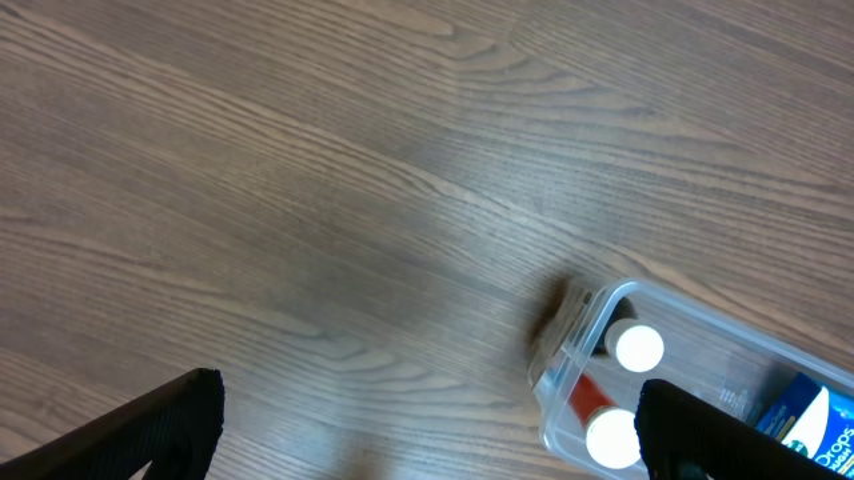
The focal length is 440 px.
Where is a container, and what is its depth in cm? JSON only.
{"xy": [727, 364], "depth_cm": 38.6}
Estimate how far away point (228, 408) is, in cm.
38.3
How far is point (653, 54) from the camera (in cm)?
36.5
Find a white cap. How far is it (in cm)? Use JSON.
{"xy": [633, 339], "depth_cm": 26.5}
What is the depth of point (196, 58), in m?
0.360
